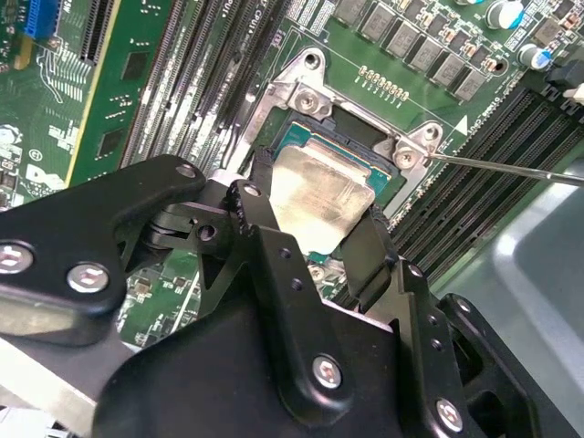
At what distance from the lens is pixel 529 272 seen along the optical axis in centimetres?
15.5

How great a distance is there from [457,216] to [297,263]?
0.111 meters

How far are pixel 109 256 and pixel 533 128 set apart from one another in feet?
0.513

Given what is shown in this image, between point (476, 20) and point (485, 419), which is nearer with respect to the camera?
point (485, 419)

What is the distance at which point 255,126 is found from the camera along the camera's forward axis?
142mm

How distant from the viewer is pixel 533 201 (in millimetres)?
163

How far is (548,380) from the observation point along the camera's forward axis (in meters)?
0.130

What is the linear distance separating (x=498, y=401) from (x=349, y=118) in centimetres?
10.2

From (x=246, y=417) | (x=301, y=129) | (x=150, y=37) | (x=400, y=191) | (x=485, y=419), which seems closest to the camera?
(x=246, y=417)

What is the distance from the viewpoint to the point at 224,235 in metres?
0.105

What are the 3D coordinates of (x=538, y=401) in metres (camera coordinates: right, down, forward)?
(0.060, 0.044, 0.086)

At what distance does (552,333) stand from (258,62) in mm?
149

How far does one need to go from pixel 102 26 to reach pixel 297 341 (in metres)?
0.116

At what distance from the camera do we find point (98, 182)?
8.2cm

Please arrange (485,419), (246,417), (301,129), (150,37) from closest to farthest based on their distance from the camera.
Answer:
(246,417)
(485,419)
(150,37)
(301,129)

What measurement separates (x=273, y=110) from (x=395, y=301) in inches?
3.24

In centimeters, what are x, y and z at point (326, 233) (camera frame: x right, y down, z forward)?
(1.5, 0.7, 15.3)

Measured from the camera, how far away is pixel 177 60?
0.128 metres

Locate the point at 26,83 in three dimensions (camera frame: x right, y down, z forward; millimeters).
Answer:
(-99, -50, 134)

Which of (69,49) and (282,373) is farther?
(69,49)

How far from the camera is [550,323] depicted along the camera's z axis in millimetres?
138

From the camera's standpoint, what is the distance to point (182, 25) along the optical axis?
0.122 m

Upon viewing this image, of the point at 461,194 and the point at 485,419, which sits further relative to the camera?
the point at 461,194
